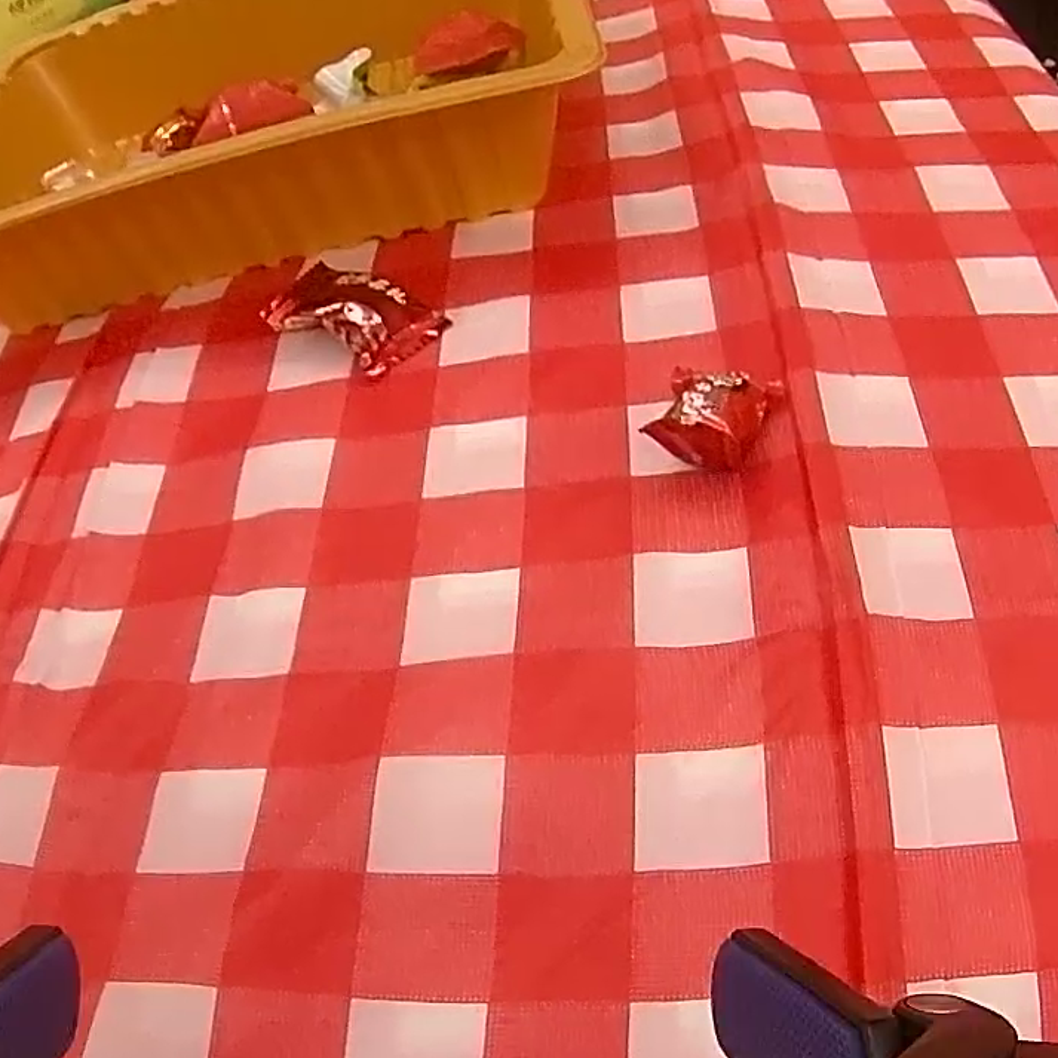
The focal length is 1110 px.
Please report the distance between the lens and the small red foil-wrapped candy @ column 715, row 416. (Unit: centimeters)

26.2

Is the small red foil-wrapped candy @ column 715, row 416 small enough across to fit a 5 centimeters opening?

yes

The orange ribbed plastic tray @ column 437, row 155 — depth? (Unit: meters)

0.341

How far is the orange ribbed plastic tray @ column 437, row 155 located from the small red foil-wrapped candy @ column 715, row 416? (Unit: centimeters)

14.9

